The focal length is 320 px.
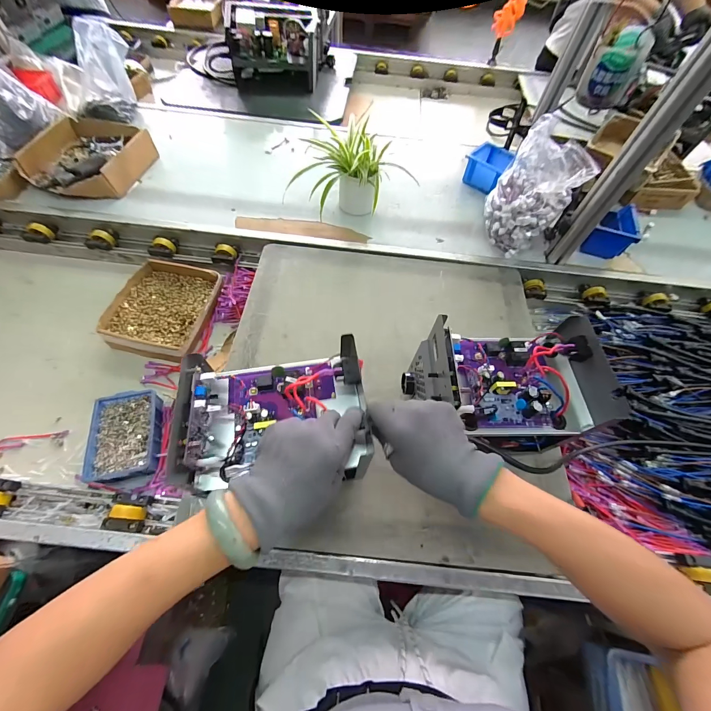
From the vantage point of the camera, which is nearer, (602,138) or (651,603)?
(651,603)

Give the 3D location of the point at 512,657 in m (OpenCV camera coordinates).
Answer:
(0.242, 0.467, 0.494)

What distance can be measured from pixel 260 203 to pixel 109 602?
814 millimetres

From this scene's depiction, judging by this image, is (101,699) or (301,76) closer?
(101,699)

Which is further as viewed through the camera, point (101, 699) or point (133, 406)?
point (101, 699)

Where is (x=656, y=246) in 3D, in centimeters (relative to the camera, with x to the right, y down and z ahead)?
(93.7, -33.9, 99.6)

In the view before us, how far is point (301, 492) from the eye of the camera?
27.8 cm

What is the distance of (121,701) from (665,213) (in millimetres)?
1815

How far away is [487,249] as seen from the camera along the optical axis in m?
0.761

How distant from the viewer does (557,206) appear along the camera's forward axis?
677 mm

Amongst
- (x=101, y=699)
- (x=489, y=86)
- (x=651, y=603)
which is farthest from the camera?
(x=489, y=86)

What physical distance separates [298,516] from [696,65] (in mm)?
776

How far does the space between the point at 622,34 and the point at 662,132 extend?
0.171 metres

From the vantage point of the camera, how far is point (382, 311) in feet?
2.128

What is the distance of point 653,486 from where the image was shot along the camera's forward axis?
1.831ft

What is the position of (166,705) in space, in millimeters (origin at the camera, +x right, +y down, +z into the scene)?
(-504, 931, 852)

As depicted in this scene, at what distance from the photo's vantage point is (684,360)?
67.6 cm

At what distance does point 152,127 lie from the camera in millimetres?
930

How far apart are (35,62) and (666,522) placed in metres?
1.801

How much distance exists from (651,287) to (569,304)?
0.220 metres

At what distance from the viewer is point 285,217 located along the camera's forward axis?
789 millimetres

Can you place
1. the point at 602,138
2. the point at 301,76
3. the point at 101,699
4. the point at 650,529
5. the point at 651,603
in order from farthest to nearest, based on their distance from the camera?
the point at 301,76 → the point at 602,138 → the point at 101,699 → the point at 650,529 → the point at 651,603

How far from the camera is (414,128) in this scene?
1.205 metres
